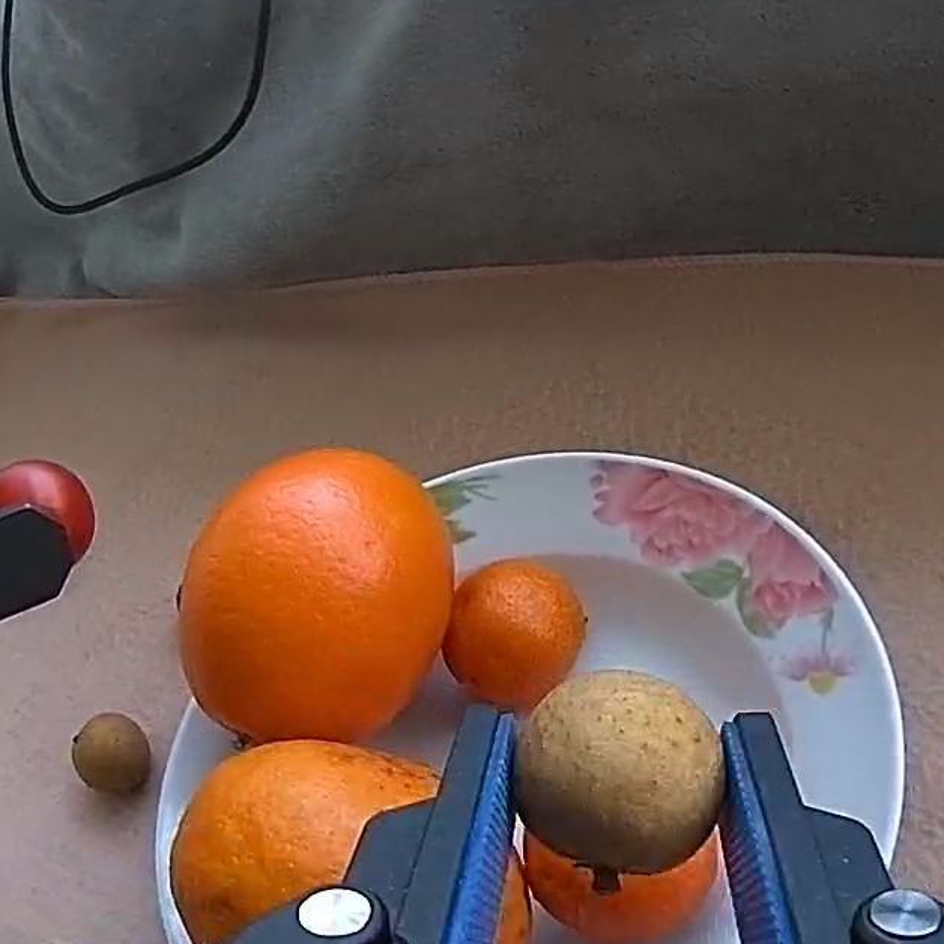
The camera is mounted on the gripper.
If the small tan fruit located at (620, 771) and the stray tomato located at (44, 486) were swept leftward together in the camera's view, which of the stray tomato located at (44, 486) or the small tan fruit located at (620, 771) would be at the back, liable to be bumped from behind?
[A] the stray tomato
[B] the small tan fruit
B
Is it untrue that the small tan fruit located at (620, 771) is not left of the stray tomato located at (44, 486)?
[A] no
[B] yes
A
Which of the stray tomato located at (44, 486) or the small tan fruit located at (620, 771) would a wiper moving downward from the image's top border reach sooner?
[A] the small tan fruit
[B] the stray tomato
B
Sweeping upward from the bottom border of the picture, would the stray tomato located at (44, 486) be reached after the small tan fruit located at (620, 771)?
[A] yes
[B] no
A
